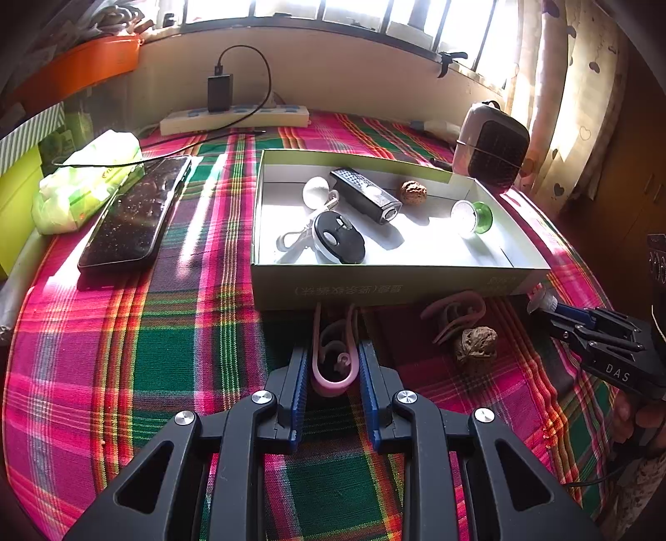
Q1. Work out how far the black remote at pixel (366,196) is from the black key fob at pixel (339,237). Measure in centimetres. A rough figure will do. Spell it out.
A1. Six centimetres.

Q2. How far is the green-and-white spool at pixel (473,217) away from the white plug at pixel (315,190)? Measure in centimetres. A rough figure will do. Spell it out.
A2. Fifteen centimetres.

Q3. Let me know the depth of the pink clip at pixel (334,358). Measure in centimetres. A rough figure will do. Spell it out.
A3. Twelve centimetres.

Q4. Find out if the shallow green box at pixel (375,287) is farther than 8 centimetres from the camera
A4. Yes.

Q5. Can you measure the walnut at pixel (413,192) to the black phone at pixel (137,217)? Measure in centimetres. A rough figure will do. Spell it out.
A5. Twenty-four centimetres.

Q6. Let me know the depth of the white plug at pixel (315,190). Measure in centimetres. A rough figure will do. Spell it out.
A6. Nineteen centimetres.

Q7. the black phone at pixel (137,217) further from lens than the green-and-white spool at pixel (473,217)
A7. No.

Q8. Compute the depth of the black remote at pixel (366,196) in camera coordinates. Measure in centimetres. A rough figure will do. Spell it out.
A8. Twenty centimetres.

